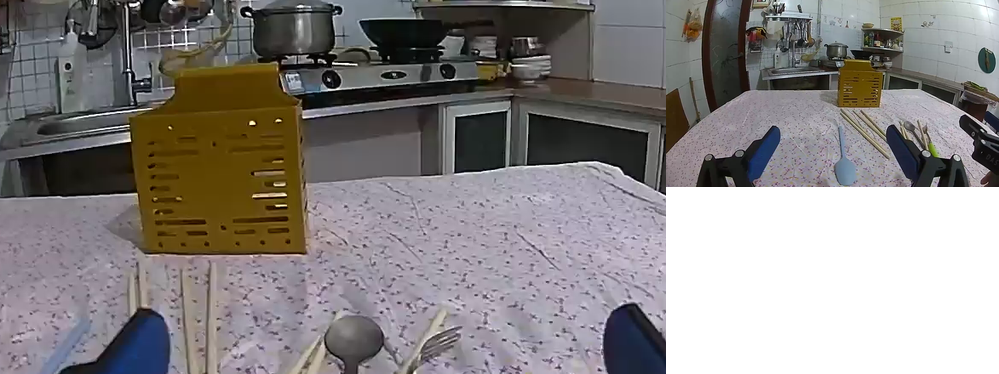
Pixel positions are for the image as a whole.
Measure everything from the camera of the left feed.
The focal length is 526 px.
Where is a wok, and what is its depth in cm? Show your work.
Pixel: (404, 33)
Edges: (367, 37), (444, 35)
Apparent size = sqrt((444 - 367)^2 + (37 - 35)^2) = 77 px
Actual size: about 25.7 cm
Depth = focal length * actual size / apparent size = 526 * 25.7 / 77 = 175.6 cm
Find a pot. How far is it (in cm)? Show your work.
Pixel: (293, 27)
Edges: (252, 30), (334, 25)
Apparent size = sqrt((334 - 252)^2 + (30 - 25)^2) = 82 px
Actual size: about 23.3 cm
Depth = focal length * actual size / apparent size = 526 * 23.3 / 82 = 149.5 cm
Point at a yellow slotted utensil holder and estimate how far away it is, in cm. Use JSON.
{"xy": [222, 176], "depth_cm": 43.3}
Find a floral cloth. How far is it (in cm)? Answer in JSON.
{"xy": [596, 278], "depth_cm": 37.3}
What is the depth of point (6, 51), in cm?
115.7
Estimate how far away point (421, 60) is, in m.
1.661
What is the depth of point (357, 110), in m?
1.355
